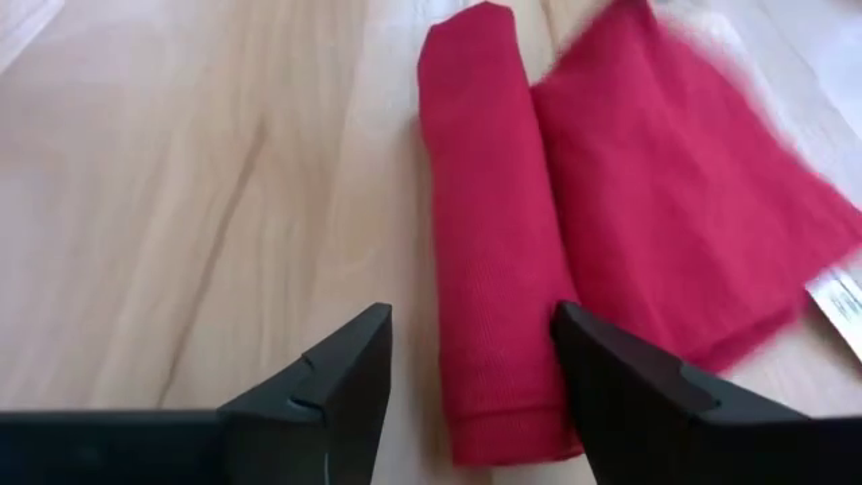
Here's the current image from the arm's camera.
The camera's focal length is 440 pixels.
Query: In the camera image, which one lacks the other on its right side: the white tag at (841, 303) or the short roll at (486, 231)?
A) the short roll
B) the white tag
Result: B
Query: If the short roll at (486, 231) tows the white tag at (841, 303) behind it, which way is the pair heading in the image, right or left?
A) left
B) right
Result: A
